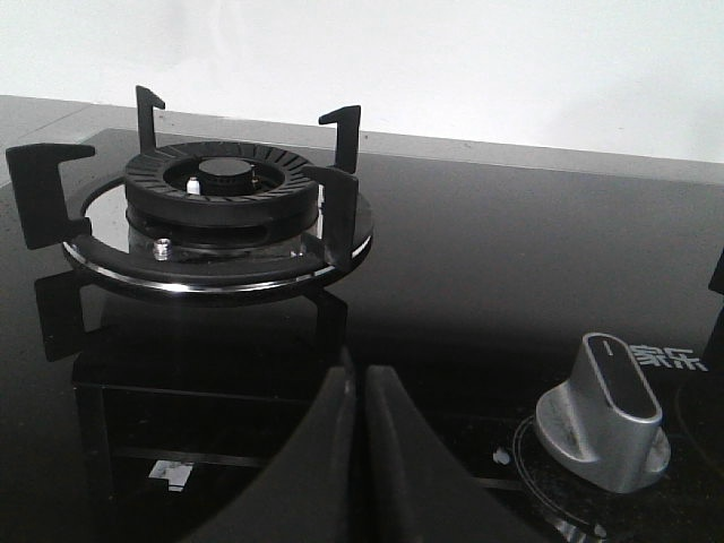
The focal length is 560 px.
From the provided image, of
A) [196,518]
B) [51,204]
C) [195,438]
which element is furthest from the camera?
[51,204]

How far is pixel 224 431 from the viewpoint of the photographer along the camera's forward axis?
191 mm

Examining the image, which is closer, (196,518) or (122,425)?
(196,518)

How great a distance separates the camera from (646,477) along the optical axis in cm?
17.2

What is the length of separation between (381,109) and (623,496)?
0.454 meters

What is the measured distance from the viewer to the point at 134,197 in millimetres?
297

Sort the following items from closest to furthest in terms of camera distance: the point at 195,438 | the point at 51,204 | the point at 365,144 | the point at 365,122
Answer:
the point at 195,438, the point at 51,204, the point at 365,144, the point at 365,122

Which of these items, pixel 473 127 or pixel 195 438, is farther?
pixel 473 127

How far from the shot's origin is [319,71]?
1.819 ft

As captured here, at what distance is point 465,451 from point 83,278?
0.641ft

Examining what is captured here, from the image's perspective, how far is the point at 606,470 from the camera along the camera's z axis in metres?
0.170

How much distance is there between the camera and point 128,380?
211mm

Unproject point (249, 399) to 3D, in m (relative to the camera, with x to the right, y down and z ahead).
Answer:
(-0.042, 0.055, 0.205)

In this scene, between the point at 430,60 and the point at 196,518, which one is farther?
the point at 430,60

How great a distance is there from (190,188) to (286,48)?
284 millimetres

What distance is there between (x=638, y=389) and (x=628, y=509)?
0.127 feet

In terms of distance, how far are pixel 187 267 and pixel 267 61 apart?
0.345 metres

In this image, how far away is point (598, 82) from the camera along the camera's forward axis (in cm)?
55.4

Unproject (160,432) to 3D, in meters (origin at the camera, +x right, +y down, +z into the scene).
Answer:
(-0.068, 0.061, 0.188)

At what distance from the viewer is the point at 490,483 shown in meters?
0.179

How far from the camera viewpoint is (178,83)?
22.22 inches

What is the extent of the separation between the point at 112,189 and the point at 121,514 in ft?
0.775

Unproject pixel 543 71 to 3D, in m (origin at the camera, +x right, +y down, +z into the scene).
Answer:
(0.177, -0.174, 0.551)
